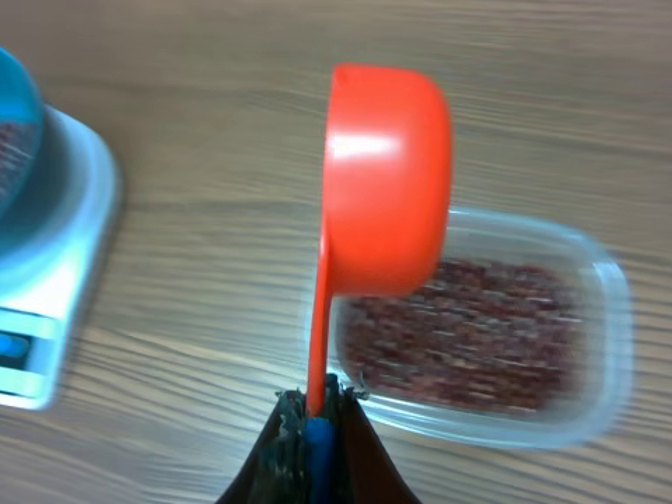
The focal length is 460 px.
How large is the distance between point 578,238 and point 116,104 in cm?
37.8

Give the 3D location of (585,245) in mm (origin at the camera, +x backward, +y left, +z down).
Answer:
(-241, -132, -3)

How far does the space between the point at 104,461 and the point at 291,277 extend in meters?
0.173

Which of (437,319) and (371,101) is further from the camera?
(437,319)

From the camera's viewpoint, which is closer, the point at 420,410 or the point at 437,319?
the point at 420,410

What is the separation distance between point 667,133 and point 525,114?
0.103 m

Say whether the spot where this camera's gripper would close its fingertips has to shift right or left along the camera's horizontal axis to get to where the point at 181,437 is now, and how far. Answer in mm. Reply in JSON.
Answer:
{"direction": "left", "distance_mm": 101}

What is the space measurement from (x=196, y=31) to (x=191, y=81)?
2.30 inches

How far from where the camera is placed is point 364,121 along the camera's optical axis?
102 mm

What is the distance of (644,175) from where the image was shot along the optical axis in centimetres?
33.1

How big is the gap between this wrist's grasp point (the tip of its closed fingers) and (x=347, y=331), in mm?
181

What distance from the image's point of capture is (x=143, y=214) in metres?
0.356

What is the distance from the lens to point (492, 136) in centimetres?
35.3

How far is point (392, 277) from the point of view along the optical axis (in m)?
0.107

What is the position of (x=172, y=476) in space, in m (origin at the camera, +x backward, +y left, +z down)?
(-0.290, 0.105, 0.144)

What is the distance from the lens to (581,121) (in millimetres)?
350

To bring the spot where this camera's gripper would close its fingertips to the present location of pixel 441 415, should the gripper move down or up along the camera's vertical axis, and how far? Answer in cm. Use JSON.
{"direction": "down", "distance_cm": 5.0}

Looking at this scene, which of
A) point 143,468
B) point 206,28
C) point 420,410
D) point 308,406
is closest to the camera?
point 308,406

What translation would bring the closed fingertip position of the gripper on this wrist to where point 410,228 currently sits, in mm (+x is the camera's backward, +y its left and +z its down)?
(-6, -18, -40)

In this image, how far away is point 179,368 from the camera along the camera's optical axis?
313 mm

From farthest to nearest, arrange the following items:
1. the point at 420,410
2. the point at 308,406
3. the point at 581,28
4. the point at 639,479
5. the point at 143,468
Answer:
the point at 581,28, the point at 143,468, the point at 639,479, the point at 420,410, the point at 308,406

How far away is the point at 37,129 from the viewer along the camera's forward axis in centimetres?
26.4

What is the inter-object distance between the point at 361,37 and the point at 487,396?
0.311 metres

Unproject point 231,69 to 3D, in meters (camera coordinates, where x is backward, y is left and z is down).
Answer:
(-0.398, 0.092, -0.161)

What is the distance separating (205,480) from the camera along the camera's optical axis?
287mm

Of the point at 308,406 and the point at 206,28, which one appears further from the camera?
the point at 206,28

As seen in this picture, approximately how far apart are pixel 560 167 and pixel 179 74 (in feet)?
1.073
